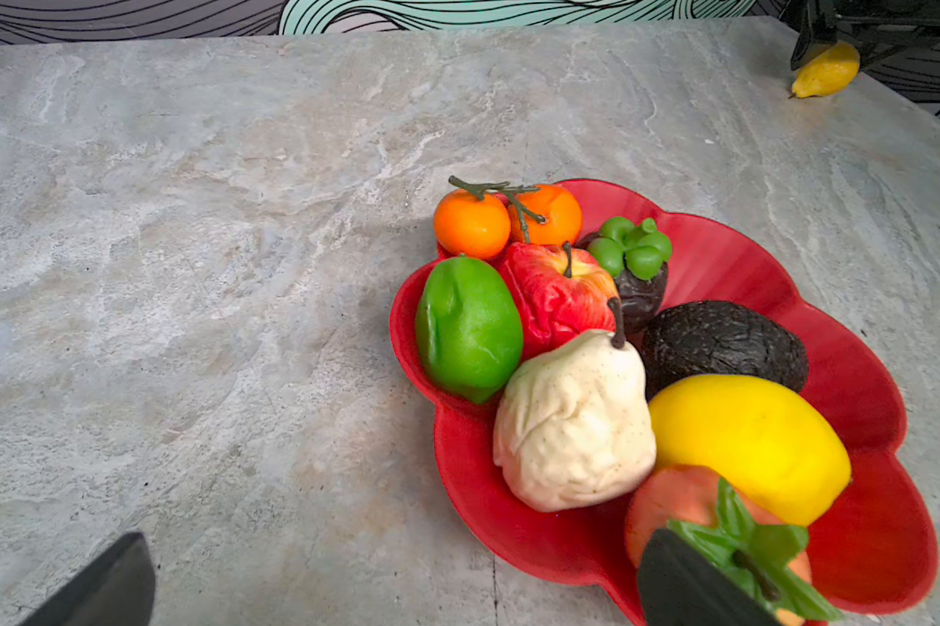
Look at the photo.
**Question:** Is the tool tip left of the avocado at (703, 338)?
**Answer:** Yep.

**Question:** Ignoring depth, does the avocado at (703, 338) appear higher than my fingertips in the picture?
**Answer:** Yep.

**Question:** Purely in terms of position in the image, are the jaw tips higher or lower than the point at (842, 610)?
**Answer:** Higher.

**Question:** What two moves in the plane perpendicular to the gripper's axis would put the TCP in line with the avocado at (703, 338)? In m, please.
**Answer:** Right: 0.163 m, then down: 0.064 m.

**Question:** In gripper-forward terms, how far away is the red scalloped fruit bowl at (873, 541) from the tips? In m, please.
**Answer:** 0.078 m.

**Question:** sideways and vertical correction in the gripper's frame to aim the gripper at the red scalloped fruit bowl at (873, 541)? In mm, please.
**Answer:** Right: 205 mm, then down: 107 mm.

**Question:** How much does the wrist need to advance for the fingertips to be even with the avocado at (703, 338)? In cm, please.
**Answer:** 15.6 cm.

